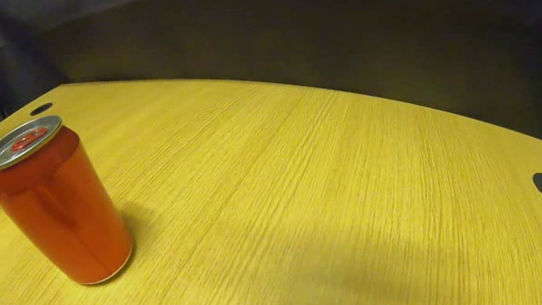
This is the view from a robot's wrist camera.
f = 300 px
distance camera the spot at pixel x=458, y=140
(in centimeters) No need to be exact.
Approx. 31 centimeters

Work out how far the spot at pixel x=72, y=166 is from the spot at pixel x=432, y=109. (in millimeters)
Approx. 427 millimeters

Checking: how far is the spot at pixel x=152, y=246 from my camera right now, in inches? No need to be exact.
Approx. 7 inches

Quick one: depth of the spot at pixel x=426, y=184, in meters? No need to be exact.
Approx. 0.24 meters

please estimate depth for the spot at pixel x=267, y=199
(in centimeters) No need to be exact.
Approx. 23 centimeters

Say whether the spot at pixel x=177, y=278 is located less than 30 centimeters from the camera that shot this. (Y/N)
Y

